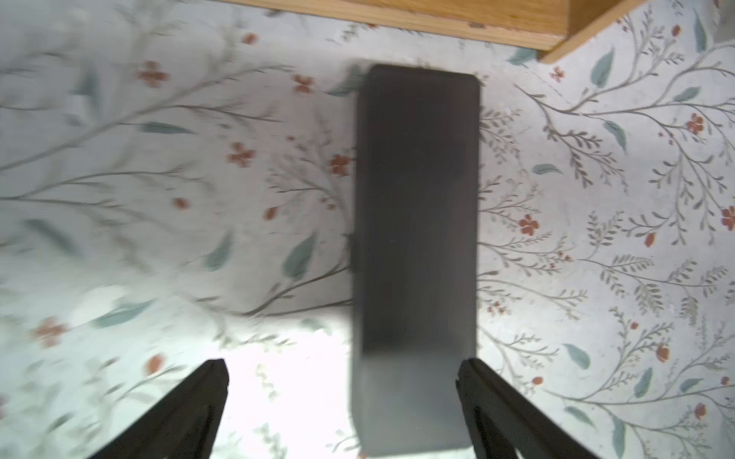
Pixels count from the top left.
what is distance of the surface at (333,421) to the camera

The camera is 152 millimetres from the surface at (333,421).

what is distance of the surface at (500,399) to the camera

The camera is 73 millimetres from the surface at (500,399).

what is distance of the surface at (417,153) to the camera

The camera is 148 millimetres from the surface at (417,153).

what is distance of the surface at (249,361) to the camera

The camera is 145 millimetres from the surface at (249,361).

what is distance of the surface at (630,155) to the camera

The camera is 182 millimetres from the surface at (630,155).

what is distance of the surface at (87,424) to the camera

The camera is 133 millimetres from the surface at (87,424).

